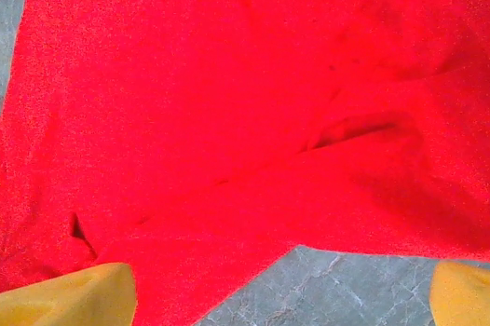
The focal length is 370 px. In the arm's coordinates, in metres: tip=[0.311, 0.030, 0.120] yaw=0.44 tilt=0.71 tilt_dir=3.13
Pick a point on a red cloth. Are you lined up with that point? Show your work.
Red cloth: at (236, 93)
Going straight down, the gripper lands at: (406, 192)
Offset right in the image ≈ -0.105 m
Offset up in the image ≈ 0.043 m
Image right, in the arm's axes = (cos(yaw), sin(yaw)) = (cos(0.44), sin(0.44)) = (0.905, 0.426)
Image up, in the arm's axes = (-sin(yaw), cos(yaw)) = (-0.426, 0.905)
Move = offset right · image right + offset up · image up = -0.105 · (0.905, 0.426) + 0.043 · (-0.426, 0.905) = (-0.113, -0.006) m
Goal = tip + move = (0.311, 0.030) + (-0.113, -0.006) = (0.198, 0.024) m
Length of the move = √((-0.113)² + (-0.006)²) = 0.113 m
Lined up (within 0.02 m)? 0.113 ≥ 0.02, so no
